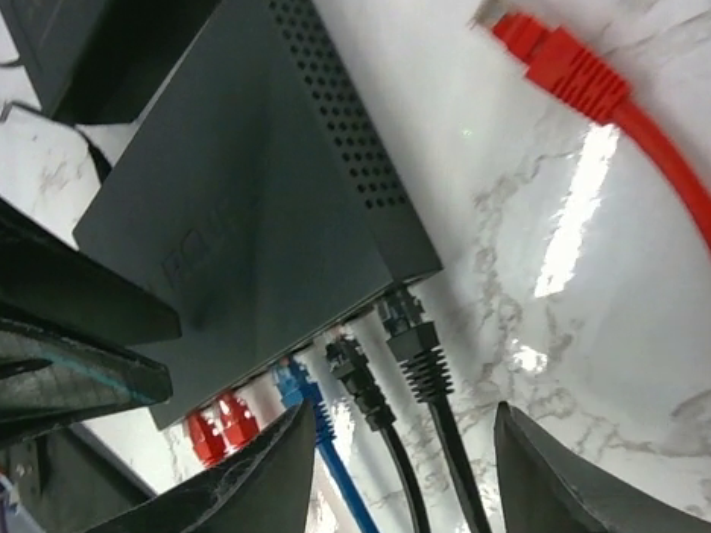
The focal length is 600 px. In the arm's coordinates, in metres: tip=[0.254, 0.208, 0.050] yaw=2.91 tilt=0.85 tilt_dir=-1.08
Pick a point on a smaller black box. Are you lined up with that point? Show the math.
Smaller black box: at (72, 26)
Spot straight below the gripper: (485, 377)
Offset right in the image ≈ -0.144 m
Offset up in the image ≈ 0.110 m
Image right, in the arm's axes = (cos(yaw), sin(yaw)) = (cos(2.91), sin(2.91)) = (-0.973, 0.230)
Image up, in the arm's axes = (-sin(yaw), cos(yaw)) = (-0.230, -0.973)
Move = offset right * image right + offset up * image up = -0.144 * (-0.973, 0.230) + 0.110 * (-0.230, -0.973) = (0.115, -0.140) m
Goal = tip + move = (0.254, 0.208) + (0.115, -0.140) = (0.369, 0.068) m
Distance to move = sqrt(0.115^2 + (-0.140)^2) = 0.181 m
Lined up (within 0.02 m)? 0.181 >= 0.02, so no
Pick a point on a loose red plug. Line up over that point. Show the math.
Loose red plug: at (558, 56)
Spot straight below the gripper: (485, 377)
Offset right in the image ≈ 0.024 m
Offset up in the image ≈ 0.085 m
Image right, in the arm's axes = (cos(yaw), sin(yaw)) = (cos(2.91), sin(2.91)) = (-0.973, 0.230)
Image up, in the arm's axes = (-sin(yaw), cos(yaw)) = (-0.230, -0.973)
Move = offset right * image right + offset up * image up = 0.024 * (-0.973, 0.230) + 0.085 * (-0.230, -0.973) = (-0.043, -0.077) m
Goal = tip + move = (0.254, 0.208) + (-0.043, -0.077) = (0.211, 0.131) m
Distance to move = sqrt((-0.043)^2 + (-0.077)^2) = 0.088 m
Already lined up (within 0.02 m)? 0.088 >= 0.02, so no
